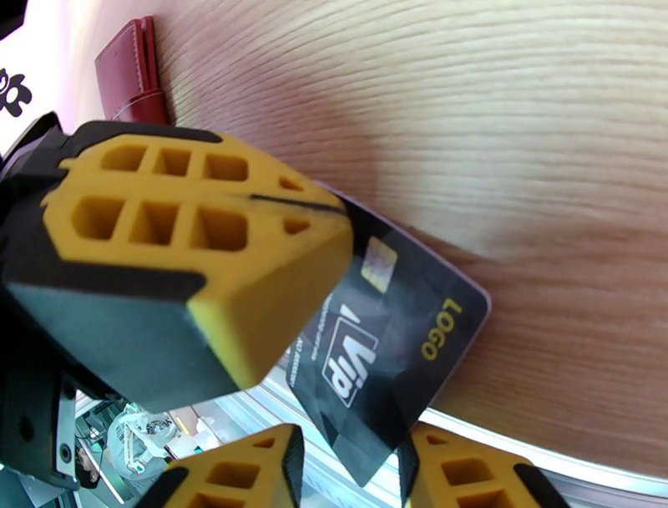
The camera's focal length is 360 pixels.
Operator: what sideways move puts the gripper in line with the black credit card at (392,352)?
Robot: Right by 0.9 cm
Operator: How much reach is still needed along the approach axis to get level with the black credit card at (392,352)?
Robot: About 0.5 cm
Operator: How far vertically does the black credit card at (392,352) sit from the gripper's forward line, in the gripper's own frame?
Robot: Up by 2.8 cm
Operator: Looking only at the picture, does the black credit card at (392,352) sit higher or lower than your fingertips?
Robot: Higher
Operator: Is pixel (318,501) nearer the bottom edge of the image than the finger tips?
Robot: Yes
